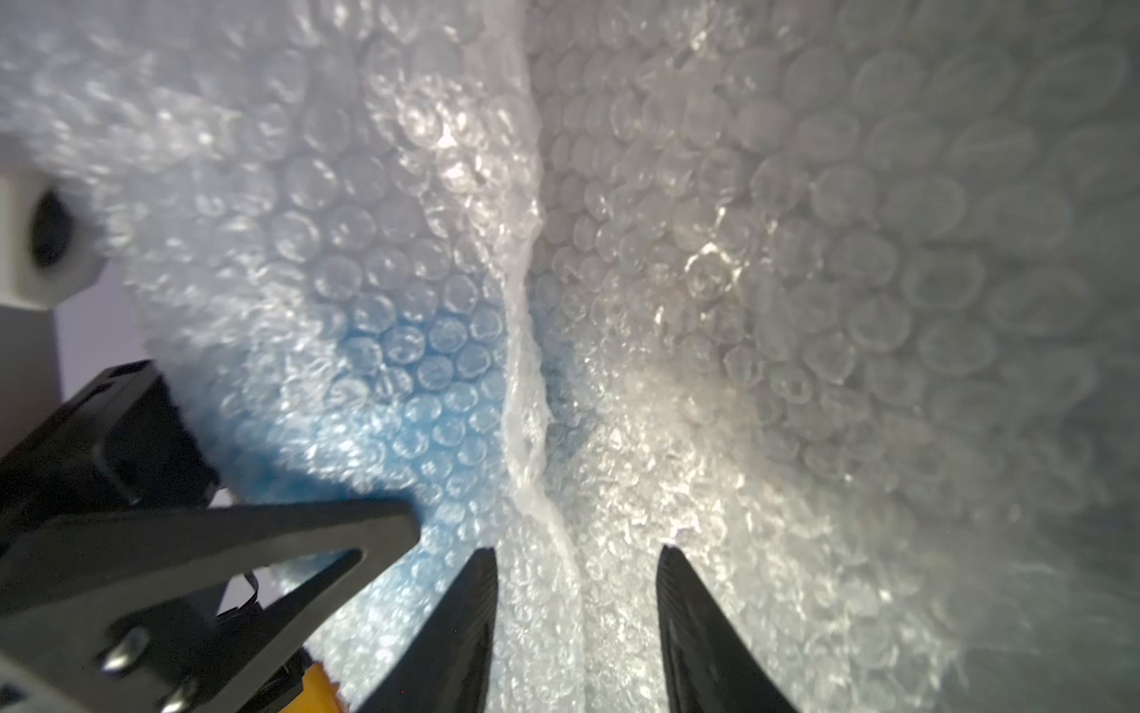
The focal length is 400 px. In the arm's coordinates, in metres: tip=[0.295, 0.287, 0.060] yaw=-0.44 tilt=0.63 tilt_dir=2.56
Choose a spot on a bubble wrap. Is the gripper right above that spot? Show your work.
Bubble wrap: at (813, 204)
Going straight down, the gripper lands at: (650, 480)
Offset right in the picture ≈ 0.030 m
Offset up in the picture ≈ 0.078 m
Picture right, in the arm's axes = (cos(yaw), sin(yaw)) = (cos(-0.44), sin(-0.44)) = (0.905, -0.426)
Picture up, in the arm's axes = (-sin(yaw), cos(yaw)) = (0.426, 0.905)
Move = offset right × picture right + offset up × picture up = 0.030 × (0.905, -0.426) + 0.078 × (0.426, 0.905) = (0.060, 0.058) m
New position = tip + move = (0.295, 0.287) + (0.060, 0.058) = (0.355, 0.345) m
Distance to move = √(0.060² + 0.058²) = 0.083 m
Lined up (within 0.02 m)? 0.083 ≥ 0.02, so no
